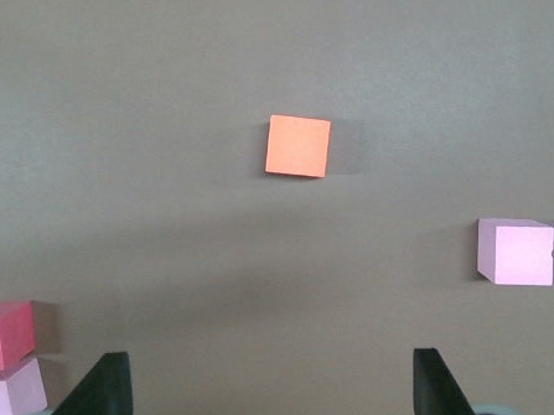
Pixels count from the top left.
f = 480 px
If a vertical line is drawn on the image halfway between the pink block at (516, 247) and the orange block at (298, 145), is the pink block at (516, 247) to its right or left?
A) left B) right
B)
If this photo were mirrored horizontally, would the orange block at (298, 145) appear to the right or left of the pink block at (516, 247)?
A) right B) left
A)
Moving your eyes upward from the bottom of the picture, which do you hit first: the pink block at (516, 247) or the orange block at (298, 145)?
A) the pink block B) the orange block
A)
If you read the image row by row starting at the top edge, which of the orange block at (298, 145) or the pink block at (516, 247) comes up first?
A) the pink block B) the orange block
B)
